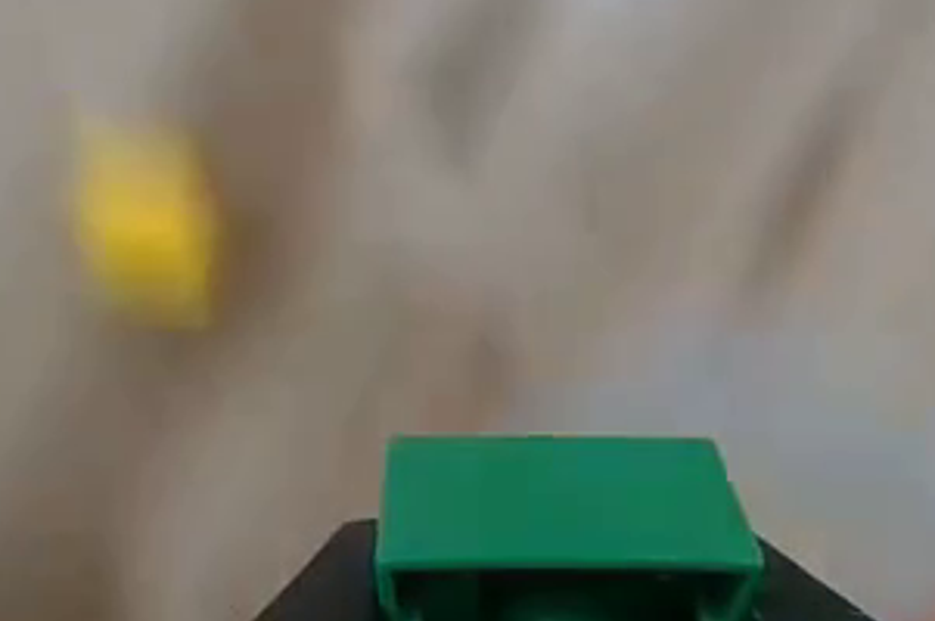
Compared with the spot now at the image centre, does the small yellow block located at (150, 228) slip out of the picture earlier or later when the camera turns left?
later
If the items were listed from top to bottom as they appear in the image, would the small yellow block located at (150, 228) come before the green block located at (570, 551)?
yes
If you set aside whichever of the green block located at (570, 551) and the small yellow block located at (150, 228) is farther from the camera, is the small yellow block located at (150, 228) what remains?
no
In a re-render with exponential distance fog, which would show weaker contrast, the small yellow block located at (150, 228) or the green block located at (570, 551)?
the small yellow block
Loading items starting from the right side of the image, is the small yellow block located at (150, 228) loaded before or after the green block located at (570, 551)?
after
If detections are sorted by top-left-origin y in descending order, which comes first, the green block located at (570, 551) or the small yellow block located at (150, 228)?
the green block
